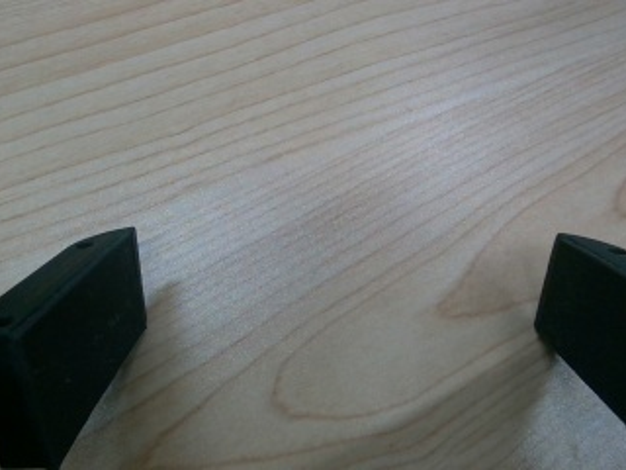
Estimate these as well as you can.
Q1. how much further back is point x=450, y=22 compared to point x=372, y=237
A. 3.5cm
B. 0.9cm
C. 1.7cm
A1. A.

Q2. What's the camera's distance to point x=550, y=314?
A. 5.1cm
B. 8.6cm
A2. B.

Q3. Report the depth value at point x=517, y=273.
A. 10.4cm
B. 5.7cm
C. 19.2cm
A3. A.

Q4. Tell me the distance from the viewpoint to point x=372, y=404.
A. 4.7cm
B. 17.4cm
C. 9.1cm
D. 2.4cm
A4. C.

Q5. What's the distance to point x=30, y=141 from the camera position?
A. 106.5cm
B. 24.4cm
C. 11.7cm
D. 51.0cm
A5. C.

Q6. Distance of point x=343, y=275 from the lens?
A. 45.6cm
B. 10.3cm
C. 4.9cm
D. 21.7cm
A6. B.

